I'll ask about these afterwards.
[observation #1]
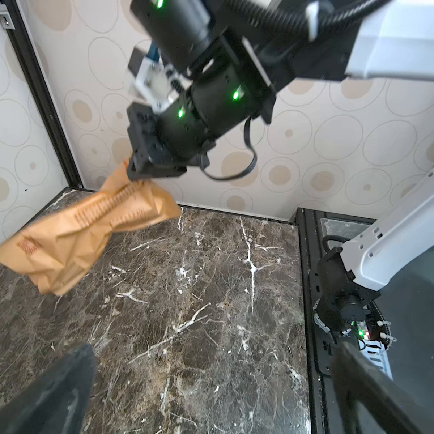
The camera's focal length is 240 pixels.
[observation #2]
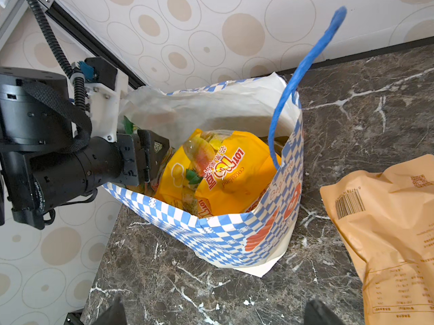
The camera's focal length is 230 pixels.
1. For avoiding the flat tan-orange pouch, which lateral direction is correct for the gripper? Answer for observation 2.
left
